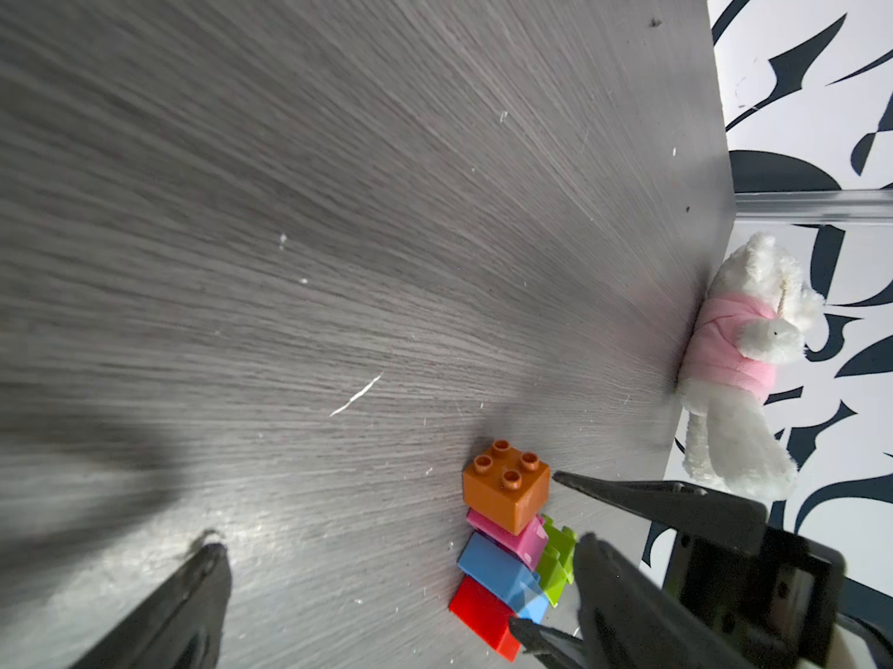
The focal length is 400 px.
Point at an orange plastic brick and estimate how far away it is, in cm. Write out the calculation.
Position in the image: (503, 477)
Edge pixels: (473, 461), (542, 506)
Apparent size = √((542 - 473)² + (506 - 461)²) = 82 px
True size ≈ 3.7 cm
Distance = focal length · true size / apparent size = 400 · 3.7 / 82 = 18.0 cm
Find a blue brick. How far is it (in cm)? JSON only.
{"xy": [488, 563], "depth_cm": 20.6}
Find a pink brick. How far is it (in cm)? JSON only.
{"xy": [527, 543], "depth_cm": 19.8}
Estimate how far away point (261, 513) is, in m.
0.123
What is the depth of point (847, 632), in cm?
15.3
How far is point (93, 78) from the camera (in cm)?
7.7
